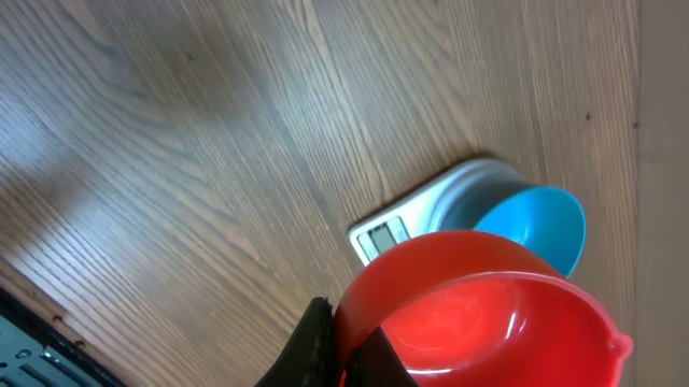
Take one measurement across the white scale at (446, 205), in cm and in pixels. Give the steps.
True size ≈ 20.4 cm
Edges: (360, 256), (512, 169)
Size in pixels = sqrt((512 - 360)^2 + (256 - 169)^2) = 175 px
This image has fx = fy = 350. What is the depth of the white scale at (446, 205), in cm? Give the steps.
Distance from the camera = focal length * true size / size in pixels = 350 * 20.4 / 175 = 40.8 cm
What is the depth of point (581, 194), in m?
0.508
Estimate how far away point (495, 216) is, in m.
0.411
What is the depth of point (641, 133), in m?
0.493
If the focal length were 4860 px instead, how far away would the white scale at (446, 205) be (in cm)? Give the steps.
Distance from the camera = focal length * true size / size in pixels = 4860 * 20.4 / 175 = 566.5 cm
